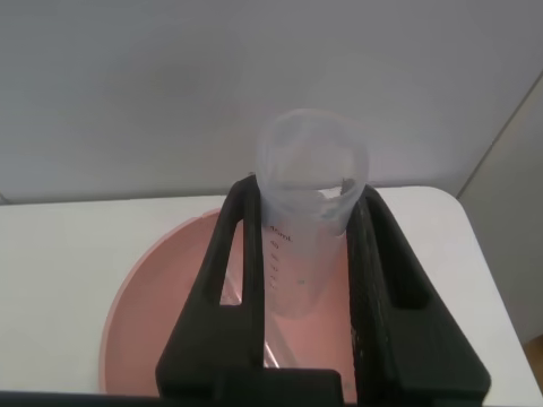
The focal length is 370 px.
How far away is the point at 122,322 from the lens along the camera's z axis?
181 millimetres

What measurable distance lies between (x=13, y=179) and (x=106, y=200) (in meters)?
0.07

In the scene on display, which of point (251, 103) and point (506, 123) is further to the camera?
point (506, 123)

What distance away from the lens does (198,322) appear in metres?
0.08

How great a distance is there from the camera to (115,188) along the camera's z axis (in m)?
0.30

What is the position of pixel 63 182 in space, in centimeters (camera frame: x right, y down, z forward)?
(-16.7, -1.7, 29.4)

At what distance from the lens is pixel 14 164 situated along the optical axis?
274 mm

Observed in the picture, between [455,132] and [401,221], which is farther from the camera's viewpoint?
[401,221]

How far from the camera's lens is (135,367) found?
0.595ft

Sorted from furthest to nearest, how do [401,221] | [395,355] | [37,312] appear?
[401,221], [37,312], [395,355]

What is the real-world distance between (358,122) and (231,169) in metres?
0.10

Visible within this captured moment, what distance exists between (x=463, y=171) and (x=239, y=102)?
0.642 ft

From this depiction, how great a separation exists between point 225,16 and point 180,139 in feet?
0.32

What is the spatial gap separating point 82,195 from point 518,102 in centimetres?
33.7

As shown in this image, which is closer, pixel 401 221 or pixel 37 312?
pixel 37 312

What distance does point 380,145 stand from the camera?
27.4cm

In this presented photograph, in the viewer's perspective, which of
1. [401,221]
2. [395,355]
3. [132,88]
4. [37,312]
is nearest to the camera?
[395,355]

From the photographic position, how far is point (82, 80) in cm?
21.8

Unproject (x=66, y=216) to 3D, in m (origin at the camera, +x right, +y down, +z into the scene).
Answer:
(-0.169, 0.011, 0.302)

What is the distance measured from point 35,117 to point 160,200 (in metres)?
0.11

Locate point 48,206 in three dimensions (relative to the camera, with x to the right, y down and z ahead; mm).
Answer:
(-188, 2, 308)

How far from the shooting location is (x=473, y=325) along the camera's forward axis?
9.73 inches

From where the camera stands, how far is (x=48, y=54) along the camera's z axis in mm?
204
